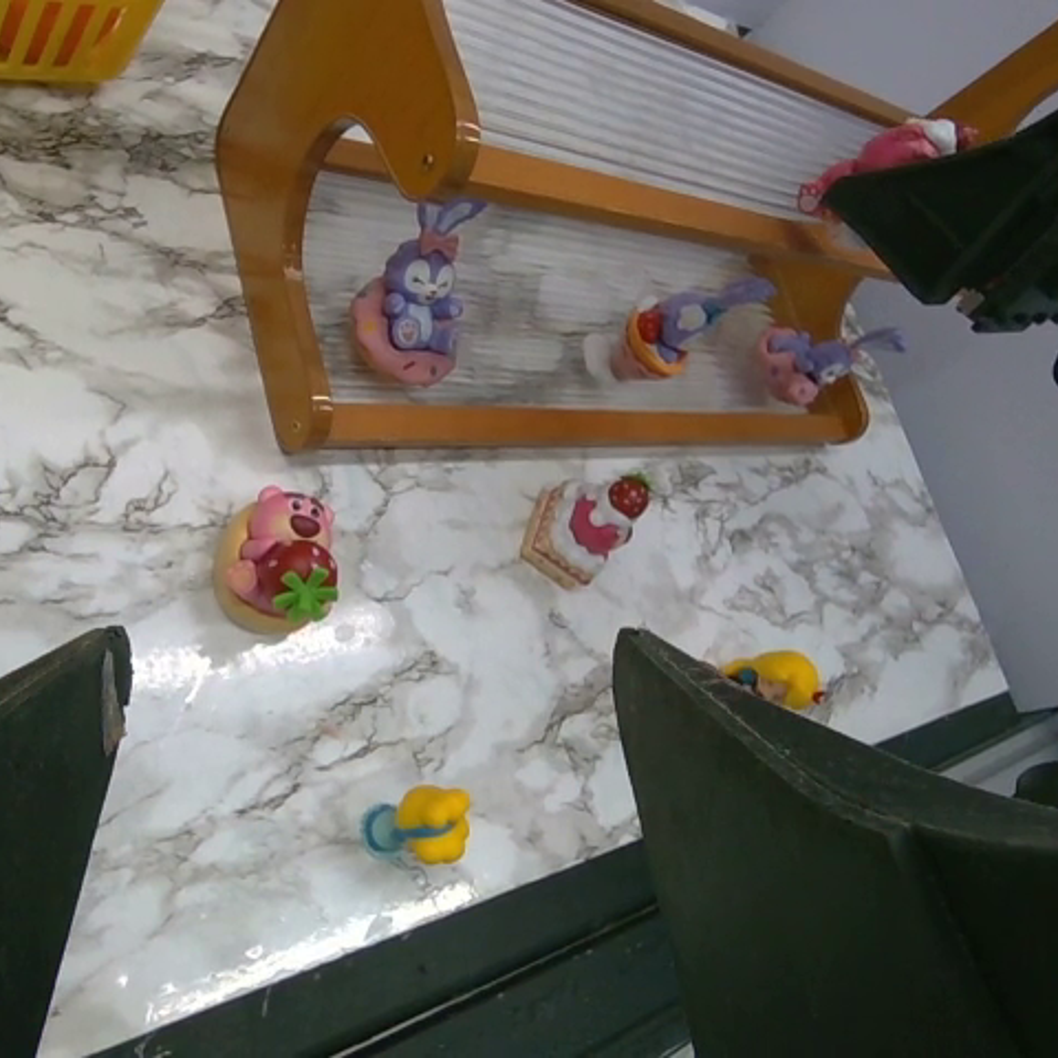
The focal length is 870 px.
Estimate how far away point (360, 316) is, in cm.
42.8
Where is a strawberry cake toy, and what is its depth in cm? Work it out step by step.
Position in the image: (274, 563)
Edge pixels: (276, 488), (276, 633)
Size in the image = 633 − 488 = 145 px
Physical size ≈ 6.3 cm
Depth = focal length × physical size / size in the image = 870 × 6.3 / 145 = 37.8 cm
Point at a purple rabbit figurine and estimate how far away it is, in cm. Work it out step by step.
Position in the image: (422, 276)
Edge pixels: (385, 264), (454, 278)
Size in the image = √((454 − 385)² + (278 − 264)²) = 70 px
Physical size ≈ 3.5 cm
Depth = focal length × physical size / size in the image = 870 × 3.5 / 70 = 43.5 cm
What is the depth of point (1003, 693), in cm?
71.6
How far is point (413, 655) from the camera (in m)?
0.423
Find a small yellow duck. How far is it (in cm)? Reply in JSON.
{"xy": [783, 677], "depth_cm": 49.3}
